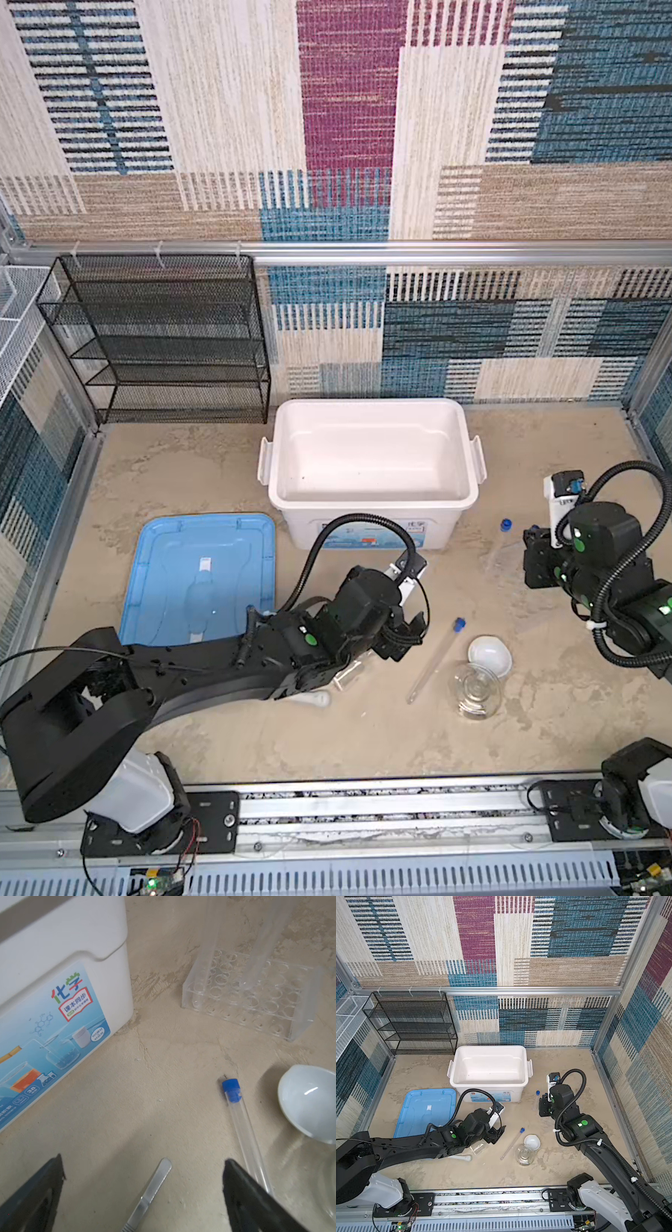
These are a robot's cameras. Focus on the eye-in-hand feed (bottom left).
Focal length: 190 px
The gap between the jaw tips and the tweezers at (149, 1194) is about 0.100 metres.
